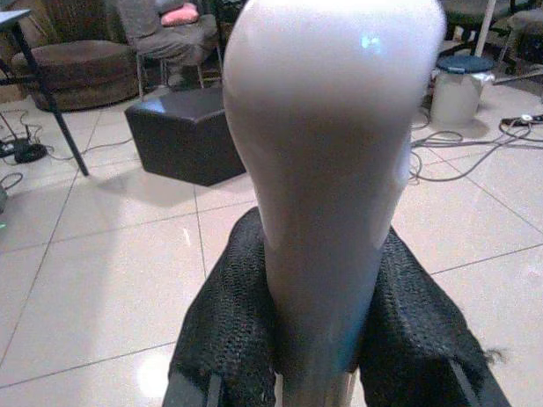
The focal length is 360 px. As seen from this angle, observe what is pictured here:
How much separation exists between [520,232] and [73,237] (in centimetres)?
137.5

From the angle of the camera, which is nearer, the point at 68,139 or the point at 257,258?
the point at 257,258

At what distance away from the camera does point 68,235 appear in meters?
1.181

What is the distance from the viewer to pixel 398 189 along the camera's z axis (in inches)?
2.52

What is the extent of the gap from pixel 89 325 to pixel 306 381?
3.244 feet

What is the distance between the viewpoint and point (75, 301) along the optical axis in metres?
0.963

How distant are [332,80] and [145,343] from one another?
3.011 feet

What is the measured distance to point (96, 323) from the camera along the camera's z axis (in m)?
0.906

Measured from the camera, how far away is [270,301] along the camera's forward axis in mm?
63

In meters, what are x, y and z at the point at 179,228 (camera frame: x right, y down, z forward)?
(-0.298, 0.080, 1.167)

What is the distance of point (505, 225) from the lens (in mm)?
1066

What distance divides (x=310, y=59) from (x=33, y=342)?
1067 mm

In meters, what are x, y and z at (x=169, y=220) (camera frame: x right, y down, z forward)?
(-0.339, 0.056, 1.200)

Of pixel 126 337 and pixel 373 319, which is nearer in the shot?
pixel 373 319

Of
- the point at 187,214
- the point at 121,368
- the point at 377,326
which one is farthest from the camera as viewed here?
the point at 187,214

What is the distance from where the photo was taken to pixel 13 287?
3.338ft

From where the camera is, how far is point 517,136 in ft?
4.806

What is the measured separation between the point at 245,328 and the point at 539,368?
94.4cm

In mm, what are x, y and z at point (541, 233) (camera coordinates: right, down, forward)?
(788, 87, 1033)

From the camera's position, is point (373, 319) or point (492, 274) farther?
point (492, 274)

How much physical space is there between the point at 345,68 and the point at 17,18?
4.528 ft

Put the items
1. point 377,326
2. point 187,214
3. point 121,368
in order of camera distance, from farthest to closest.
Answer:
point 187,214
point 121,368
point 377,326

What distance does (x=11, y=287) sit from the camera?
40.18 inches
